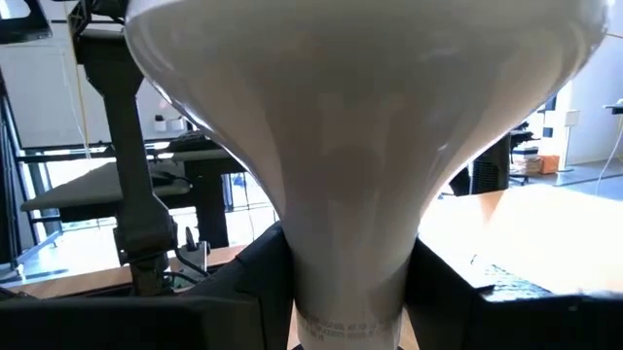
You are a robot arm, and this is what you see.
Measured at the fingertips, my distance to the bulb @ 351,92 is 6.5 cm.
